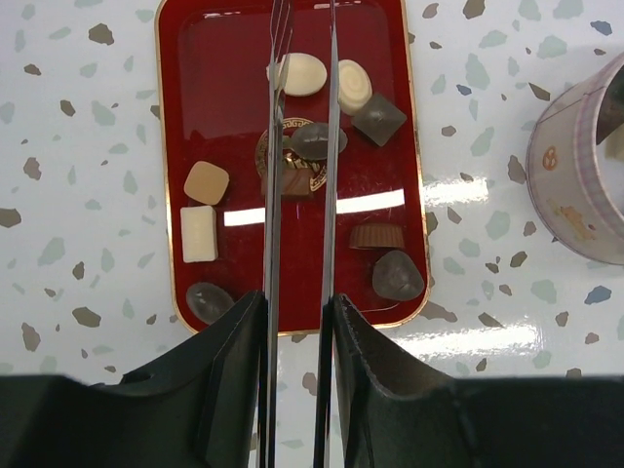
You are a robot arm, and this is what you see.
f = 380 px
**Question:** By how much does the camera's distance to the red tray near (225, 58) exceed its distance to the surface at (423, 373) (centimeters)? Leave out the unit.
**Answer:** 19.7

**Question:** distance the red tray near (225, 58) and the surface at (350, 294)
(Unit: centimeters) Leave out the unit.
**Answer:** 18.9

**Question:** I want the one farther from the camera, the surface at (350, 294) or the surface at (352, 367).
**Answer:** surface at (350, 294)

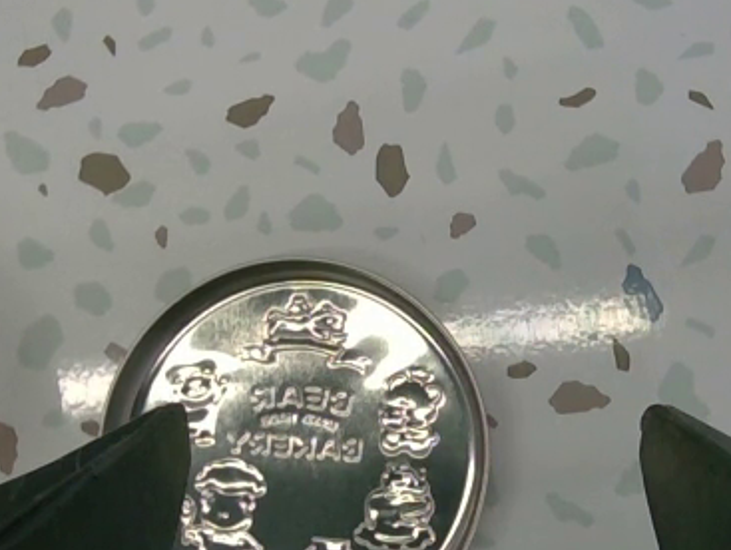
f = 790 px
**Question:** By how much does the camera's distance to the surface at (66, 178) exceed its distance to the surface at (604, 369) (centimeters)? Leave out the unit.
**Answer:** 4.2

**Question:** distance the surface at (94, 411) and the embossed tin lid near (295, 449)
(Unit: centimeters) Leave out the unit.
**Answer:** 7.8

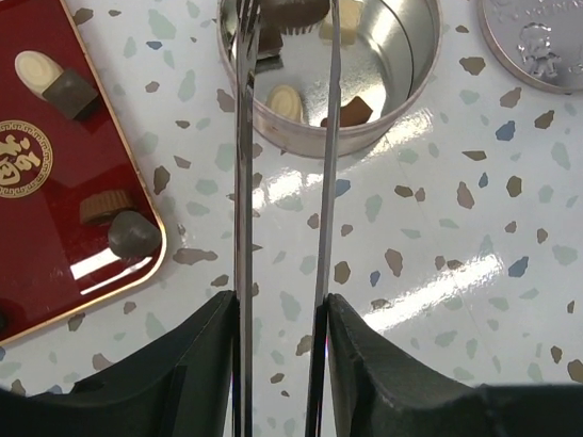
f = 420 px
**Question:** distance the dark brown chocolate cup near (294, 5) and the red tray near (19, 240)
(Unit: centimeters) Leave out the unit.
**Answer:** 25.7

